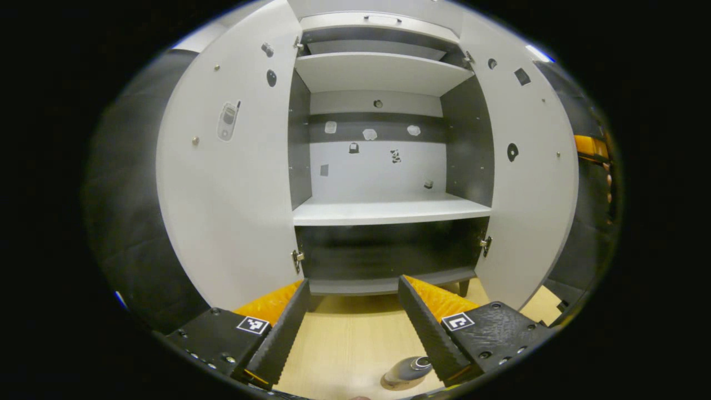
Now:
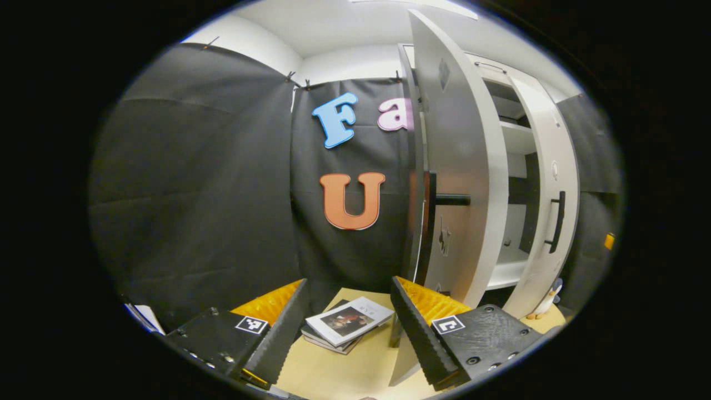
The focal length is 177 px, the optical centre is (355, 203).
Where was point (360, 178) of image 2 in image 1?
hidden
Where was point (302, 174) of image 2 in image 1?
hidden
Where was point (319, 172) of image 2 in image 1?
hidden
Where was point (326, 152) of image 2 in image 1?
hidden
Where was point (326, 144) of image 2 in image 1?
hidden
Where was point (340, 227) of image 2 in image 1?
hidden
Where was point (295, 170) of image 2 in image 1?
hidden
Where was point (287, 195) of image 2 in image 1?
hidden
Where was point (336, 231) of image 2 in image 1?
hidden
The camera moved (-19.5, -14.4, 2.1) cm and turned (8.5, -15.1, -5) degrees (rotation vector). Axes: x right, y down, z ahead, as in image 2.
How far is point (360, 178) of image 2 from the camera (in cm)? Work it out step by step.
Same point in image 1: hidden, so can't triangulate
Depth ≈ 92.4 cm
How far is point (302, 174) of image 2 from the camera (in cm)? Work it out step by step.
Same point in image 1: hidden, so can't triangulate
Depth ≈ 95.7 cm
